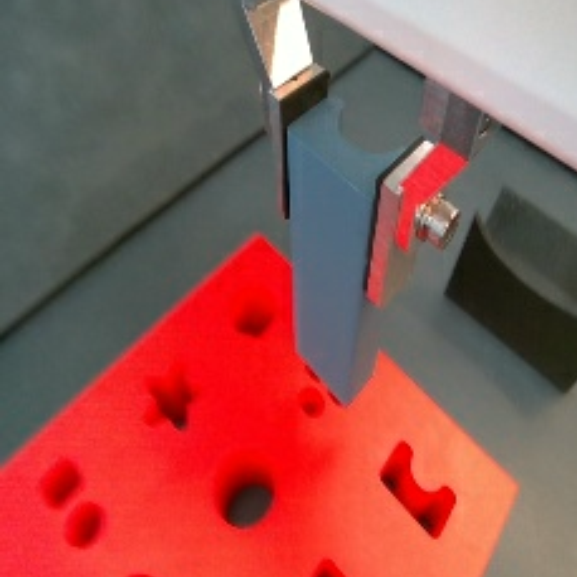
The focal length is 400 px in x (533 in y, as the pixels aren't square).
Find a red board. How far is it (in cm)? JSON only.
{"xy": [122, 500], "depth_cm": 21.7}
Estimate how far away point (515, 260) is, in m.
0.384
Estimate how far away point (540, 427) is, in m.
0.310
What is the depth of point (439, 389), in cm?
32.0
